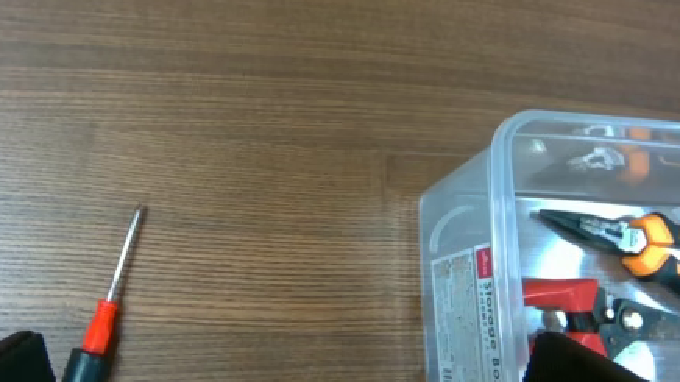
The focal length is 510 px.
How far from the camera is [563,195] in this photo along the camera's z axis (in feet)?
1.069

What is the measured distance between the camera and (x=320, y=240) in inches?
10.98

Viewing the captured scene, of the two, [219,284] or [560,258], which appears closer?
[219,284]

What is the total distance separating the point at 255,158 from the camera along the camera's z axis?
0.279m

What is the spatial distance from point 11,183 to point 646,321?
0.362 m

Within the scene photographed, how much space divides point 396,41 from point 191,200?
0.541 feet

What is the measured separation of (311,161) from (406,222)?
65 mm

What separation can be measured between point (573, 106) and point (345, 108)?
0.161 metres

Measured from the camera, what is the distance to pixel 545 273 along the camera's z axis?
313 mm

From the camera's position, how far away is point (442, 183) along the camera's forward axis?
10.83 inches

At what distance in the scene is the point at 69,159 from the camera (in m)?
0.249

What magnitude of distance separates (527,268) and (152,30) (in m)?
0.260

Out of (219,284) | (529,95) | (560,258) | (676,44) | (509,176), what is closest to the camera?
(509,176)

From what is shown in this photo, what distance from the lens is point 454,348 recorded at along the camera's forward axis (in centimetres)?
24.5

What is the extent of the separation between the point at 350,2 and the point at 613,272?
0.234 m

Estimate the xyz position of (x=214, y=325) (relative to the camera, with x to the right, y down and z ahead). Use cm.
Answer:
(-6.3, 6.7, 25.2)

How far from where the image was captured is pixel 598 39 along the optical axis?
375 mm

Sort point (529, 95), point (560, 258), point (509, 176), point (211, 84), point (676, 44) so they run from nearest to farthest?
point (509, 176) → point (211, 84) → point (560, 258) → point (529, 95) → point (676, 44)

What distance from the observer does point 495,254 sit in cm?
20.1

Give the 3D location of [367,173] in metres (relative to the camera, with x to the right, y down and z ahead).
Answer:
(0.015, -0.010, 0.297)

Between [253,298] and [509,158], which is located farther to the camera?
[253,298]

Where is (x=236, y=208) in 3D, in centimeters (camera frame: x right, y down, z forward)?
(-5.6, 0.9, 27.0)

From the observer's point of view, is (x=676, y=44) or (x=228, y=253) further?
(x=676, y=44)
